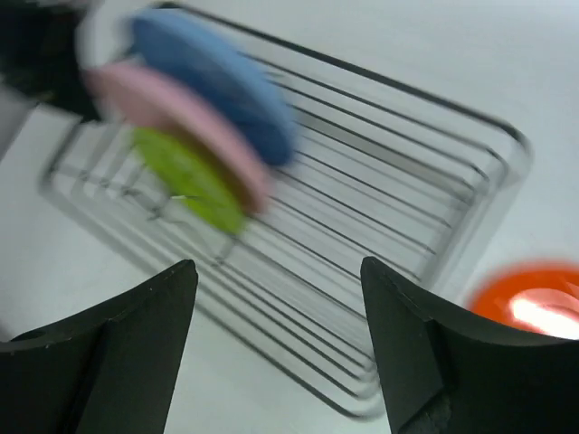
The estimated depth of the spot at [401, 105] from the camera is 39.2 cm.
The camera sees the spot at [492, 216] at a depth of 34.5 cm.
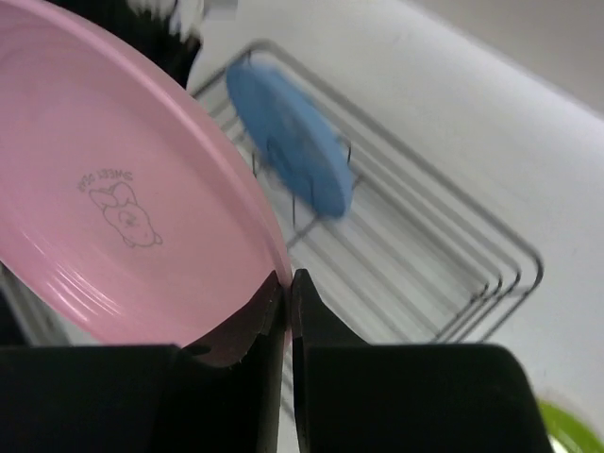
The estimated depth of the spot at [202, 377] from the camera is 4.1 cm.
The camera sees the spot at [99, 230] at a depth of 18.5 cm.
